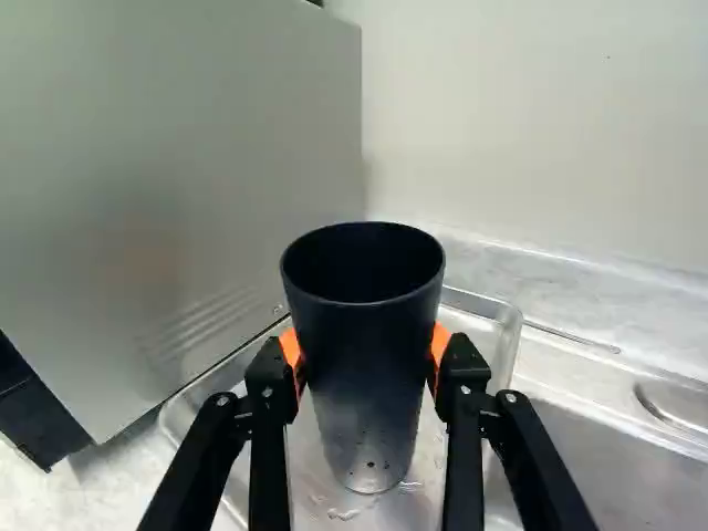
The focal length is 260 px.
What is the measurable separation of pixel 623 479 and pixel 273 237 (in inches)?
14.81

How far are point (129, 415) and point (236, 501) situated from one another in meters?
0.104

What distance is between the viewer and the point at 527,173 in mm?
317

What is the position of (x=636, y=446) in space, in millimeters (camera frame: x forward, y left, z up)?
(221, -238, -150)

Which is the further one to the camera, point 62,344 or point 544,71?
point 544,71

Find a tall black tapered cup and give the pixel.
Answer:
[373,332]

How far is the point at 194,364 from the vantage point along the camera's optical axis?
23.1 centimetres

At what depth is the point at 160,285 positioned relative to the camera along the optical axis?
0.191m

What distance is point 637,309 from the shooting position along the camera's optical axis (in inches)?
11.42

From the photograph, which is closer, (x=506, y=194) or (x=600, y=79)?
(x=600, y=79)

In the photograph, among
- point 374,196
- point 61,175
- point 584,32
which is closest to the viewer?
point 61,175

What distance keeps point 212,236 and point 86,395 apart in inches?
5.30

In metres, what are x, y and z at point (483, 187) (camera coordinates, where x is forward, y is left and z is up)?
(0.349, -0.159, 0.116)

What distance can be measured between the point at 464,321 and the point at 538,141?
0.753 feet

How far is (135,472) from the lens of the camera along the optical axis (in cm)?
19.6

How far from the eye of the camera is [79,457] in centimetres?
20.3

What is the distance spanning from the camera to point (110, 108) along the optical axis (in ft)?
0.468

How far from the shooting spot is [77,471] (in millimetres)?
194
